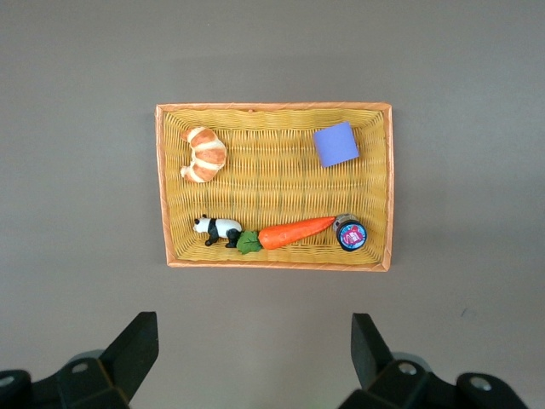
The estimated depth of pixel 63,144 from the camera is sixty-three centimetres.
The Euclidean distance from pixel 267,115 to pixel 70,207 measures forty-three centimetres.
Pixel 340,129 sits fifty-three centimetres from the camera.
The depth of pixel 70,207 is sixty-five centimetres.
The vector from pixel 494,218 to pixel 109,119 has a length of seventy-five centimetres.
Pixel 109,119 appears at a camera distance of sixty-two centimetres.
